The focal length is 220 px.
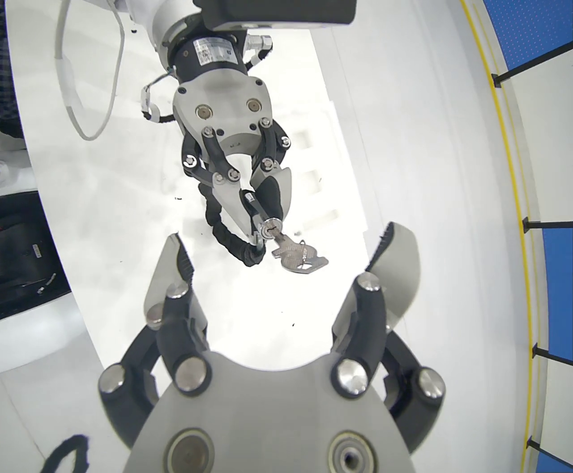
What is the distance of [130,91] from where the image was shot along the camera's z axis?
1.214 feet

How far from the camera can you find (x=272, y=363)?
0.468 m

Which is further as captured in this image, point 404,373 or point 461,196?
point 461,196

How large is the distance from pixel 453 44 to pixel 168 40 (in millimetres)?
2710

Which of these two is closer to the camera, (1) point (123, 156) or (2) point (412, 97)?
(1) point (123, 156)

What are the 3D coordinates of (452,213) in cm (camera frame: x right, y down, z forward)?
(134.8, -12.2, 159.8)

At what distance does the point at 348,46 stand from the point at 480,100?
1.511 meters

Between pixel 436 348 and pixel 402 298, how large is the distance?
2005 mm

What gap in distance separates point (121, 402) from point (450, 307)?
2102mm

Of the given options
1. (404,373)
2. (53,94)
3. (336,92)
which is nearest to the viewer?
(404,373)

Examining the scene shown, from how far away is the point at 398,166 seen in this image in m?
1.417

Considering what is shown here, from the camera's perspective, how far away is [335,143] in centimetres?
47.7

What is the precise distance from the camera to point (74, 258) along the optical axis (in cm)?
34.6

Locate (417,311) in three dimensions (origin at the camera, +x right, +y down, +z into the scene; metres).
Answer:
(0.963, 0.572, 1.441)

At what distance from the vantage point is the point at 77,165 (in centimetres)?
34.5

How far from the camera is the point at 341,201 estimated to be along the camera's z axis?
1.599 feet

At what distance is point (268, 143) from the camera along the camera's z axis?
0.170 metres

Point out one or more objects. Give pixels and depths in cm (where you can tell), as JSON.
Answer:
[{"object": "keyhole", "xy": [266, 230], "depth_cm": 16.4}, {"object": "black cable", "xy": [230, 239]}]
